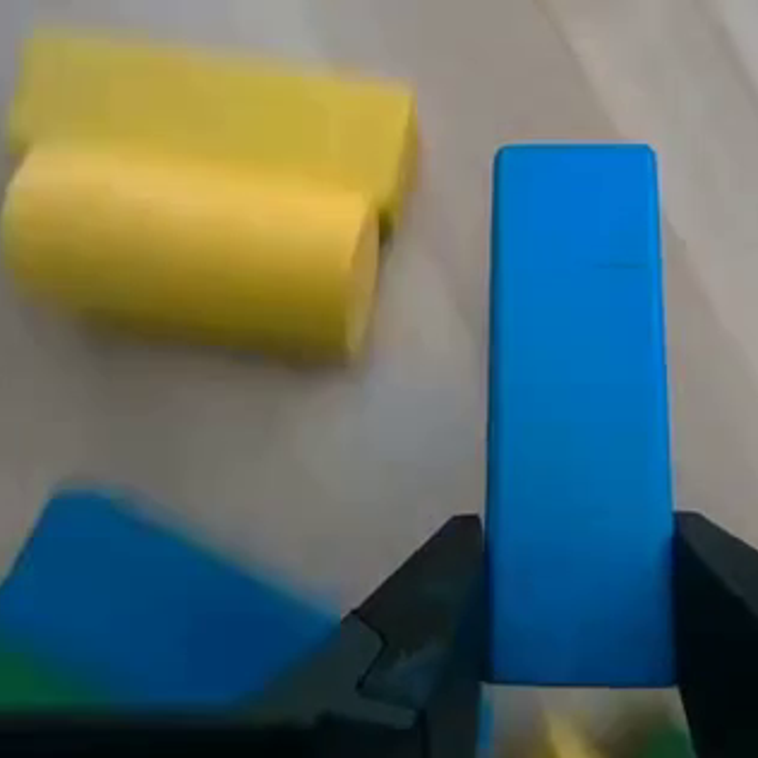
closer to viewer the yellow bar at (267, 116) vs the blue block at (581, 507): The blue block.
the blue block at (581, 507) longest visible dimension: 7.4 centimetres.
the blue block at (581, 507) width estimate: 2.3 centimetres.
3D dist the yellow bar at (267, 116) to the blue block at (581, 507): 10.1 centimetres.
